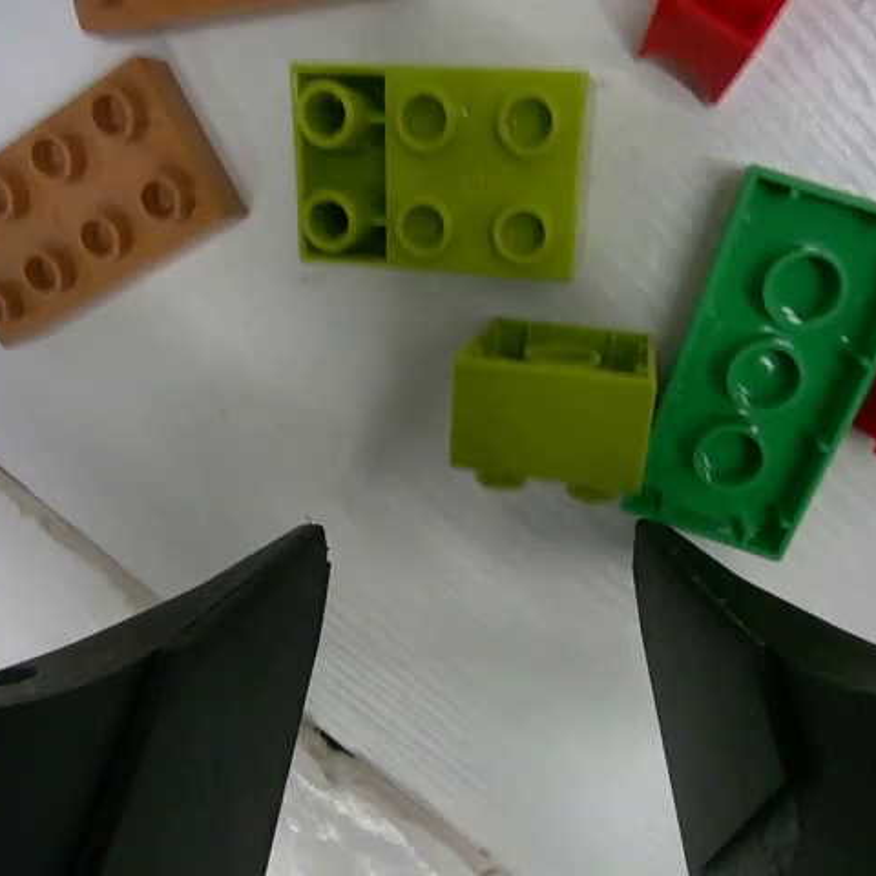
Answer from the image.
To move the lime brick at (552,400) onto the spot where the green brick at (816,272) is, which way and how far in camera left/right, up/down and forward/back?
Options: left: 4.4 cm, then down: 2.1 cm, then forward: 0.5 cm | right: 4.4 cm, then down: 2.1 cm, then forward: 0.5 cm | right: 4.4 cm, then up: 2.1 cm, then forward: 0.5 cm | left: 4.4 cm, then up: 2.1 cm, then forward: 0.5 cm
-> right: 4.4 cm, then up: 2.1 cm, then forward: 0.5 cm
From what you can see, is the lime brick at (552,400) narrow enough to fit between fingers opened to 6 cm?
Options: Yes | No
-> Yes
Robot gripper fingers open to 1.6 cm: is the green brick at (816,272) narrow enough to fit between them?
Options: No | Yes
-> No
